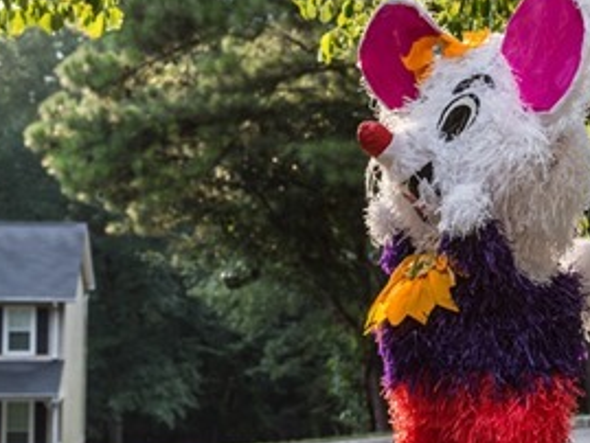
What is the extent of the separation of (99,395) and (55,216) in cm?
481

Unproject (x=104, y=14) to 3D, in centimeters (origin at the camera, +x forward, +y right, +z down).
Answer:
(504, -69, -75)

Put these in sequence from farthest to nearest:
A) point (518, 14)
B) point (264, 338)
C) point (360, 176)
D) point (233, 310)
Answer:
point (264, 338) → point (233, 310) → point (360, 176) → point (518, 14)

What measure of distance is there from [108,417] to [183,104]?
20694mm

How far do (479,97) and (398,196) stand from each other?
0.84 ft

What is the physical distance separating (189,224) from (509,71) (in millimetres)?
17063

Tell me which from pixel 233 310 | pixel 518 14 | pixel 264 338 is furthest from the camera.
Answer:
pixel 264 338

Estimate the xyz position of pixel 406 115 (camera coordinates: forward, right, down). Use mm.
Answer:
(2780, 225, -214)

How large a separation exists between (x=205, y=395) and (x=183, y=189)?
21.2 meters

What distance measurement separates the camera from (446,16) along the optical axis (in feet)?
15.6

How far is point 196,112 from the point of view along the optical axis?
51.3 ft

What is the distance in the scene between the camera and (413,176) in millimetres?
2671

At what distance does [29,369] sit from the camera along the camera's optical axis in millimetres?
28657

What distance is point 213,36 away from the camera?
15.9 meters

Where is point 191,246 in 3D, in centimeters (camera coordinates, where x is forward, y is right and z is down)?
(2044, -150, 36)

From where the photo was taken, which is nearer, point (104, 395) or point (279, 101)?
point (279, 101)

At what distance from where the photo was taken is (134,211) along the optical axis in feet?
55.3

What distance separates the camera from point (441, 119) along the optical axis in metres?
2.67

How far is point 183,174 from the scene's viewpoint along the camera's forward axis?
52.8ft

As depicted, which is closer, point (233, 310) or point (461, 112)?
point (461, 112)

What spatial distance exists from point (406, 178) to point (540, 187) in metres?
0.26

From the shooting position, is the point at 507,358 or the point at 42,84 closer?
the point at 507,358

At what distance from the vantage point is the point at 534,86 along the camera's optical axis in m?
2.60
